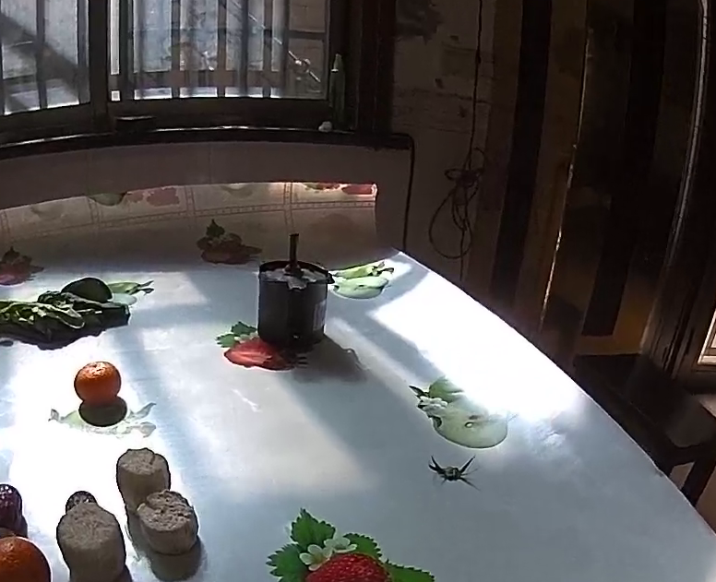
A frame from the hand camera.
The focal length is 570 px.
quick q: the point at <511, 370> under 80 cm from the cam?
yep
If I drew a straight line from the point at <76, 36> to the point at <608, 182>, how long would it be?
131.2 cm
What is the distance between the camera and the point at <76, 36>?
120.2 cm
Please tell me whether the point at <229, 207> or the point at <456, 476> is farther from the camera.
the point at <229, 207>
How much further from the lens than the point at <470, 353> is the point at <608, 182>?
82.7 cm
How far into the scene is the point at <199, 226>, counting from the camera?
68.6 cm
